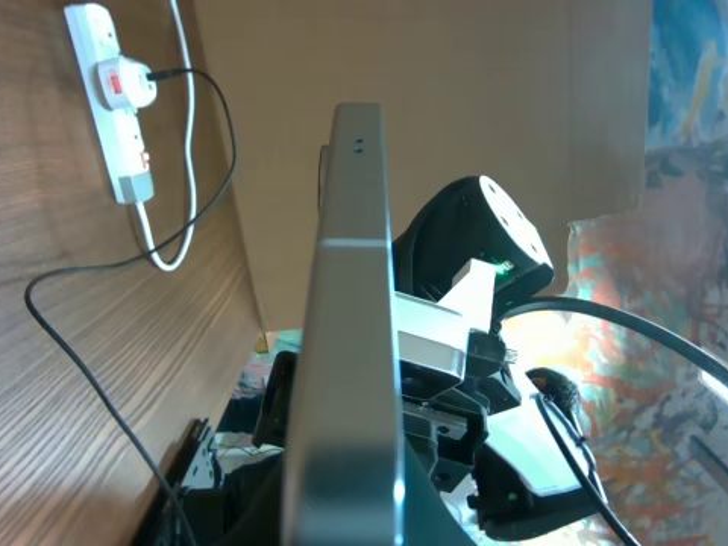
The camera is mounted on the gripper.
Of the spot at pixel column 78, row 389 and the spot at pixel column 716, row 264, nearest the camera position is the spot at pixel column 78, row 389.
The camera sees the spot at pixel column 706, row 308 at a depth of 273.4 cm.
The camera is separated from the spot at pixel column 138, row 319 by 56.2 cm.
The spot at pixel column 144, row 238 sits 59.3 cm from the camera.
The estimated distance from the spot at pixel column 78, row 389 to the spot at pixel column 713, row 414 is 342.4 cm.
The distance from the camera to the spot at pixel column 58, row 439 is 41.1 cm.
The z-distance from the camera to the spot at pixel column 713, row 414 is 287.5 cm.
